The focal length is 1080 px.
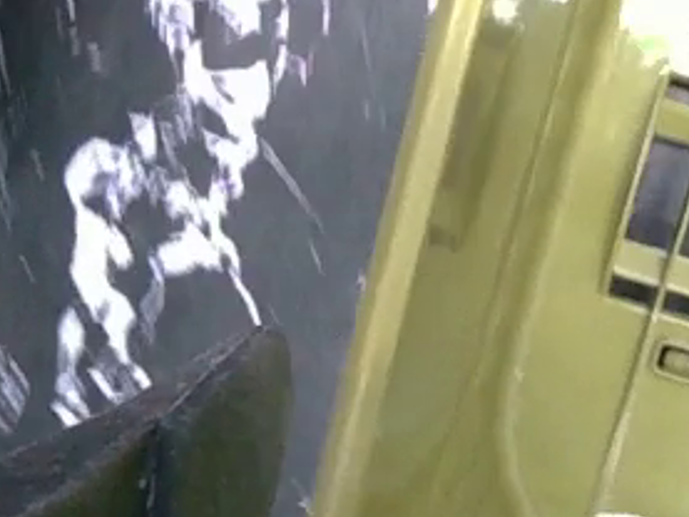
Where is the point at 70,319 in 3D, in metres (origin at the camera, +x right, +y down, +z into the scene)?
(-0.084, 0.019, 0.364)

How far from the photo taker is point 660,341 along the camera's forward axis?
0.980ft

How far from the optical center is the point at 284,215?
13.47 inches

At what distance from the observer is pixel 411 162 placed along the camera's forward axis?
162 millimetres

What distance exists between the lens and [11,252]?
366mm

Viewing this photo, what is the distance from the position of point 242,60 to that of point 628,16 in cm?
11.9

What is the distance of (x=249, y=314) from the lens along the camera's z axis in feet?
1.146

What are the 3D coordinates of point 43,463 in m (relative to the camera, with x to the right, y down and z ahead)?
(-0.025, 0.018, 0.101)

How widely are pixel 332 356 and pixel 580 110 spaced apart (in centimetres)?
11.1

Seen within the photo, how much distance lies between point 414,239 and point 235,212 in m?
0.188

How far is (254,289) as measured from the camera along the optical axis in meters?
0.348

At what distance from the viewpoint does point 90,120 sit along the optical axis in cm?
35.4

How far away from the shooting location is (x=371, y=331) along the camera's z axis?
0.547ft

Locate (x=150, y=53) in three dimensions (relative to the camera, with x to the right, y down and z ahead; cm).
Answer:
(-5.7, -6.3, 34.6)

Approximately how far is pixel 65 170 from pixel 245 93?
0.062 metres

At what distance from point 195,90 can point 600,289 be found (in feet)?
0.455

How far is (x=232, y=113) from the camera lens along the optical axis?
34.2 cm
